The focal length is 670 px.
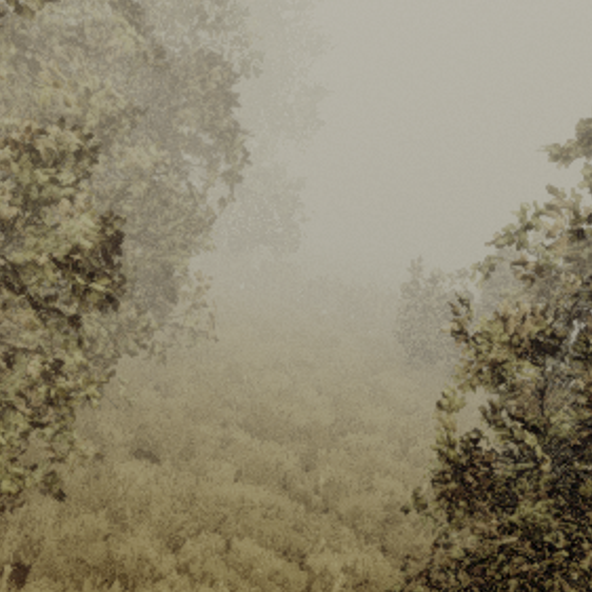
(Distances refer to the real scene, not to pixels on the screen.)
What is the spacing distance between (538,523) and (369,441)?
20.4 ft

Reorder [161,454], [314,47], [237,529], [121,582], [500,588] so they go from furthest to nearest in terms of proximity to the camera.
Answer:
[314,47], [161,454], [237,529], [121,582], [500,588]

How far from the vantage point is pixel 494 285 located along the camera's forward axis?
17659 mm

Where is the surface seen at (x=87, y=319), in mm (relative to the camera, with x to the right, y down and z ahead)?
(-2610, 341, 8358)

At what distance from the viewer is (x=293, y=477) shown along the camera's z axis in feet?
29.9

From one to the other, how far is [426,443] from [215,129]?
5990 mm

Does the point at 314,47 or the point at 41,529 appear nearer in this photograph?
the point at 41,529

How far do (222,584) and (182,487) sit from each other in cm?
237

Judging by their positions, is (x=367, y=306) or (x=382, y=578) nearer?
(x=382, y=578)

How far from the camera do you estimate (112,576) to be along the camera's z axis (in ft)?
19.4

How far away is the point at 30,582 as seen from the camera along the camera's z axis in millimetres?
5279

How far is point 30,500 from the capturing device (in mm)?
6709

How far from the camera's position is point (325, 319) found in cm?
2506

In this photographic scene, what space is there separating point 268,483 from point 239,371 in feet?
16.6

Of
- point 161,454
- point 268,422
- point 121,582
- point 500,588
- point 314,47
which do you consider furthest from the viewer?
point 314,47

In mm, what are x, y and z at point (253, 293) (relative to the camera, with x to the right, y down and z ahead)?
(-1670, 141, 26294)

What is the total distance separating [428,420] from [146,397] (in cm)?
625

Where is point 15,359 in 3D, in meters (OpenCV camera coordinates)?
(-2.13, 0.50, 5.00)

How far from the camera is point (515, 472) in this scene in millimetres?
4605

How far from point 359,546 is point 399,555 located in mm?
618

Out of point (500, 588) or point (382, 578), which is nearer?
point (500, 588)

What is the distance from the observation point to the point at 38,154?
15.3 feet
